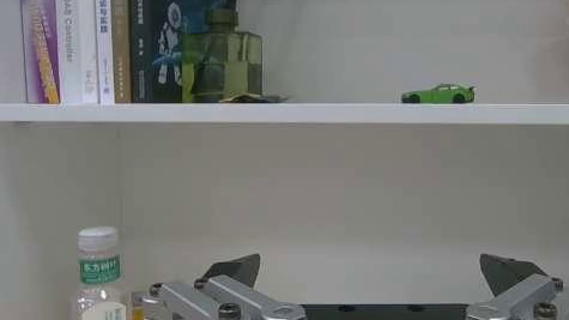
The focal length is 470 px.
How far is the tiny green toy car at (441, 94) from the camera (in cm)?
53.0
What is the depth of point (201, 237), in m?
0.731
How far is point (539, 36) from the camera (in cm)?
64.9
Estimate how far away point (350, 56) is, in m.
0.680
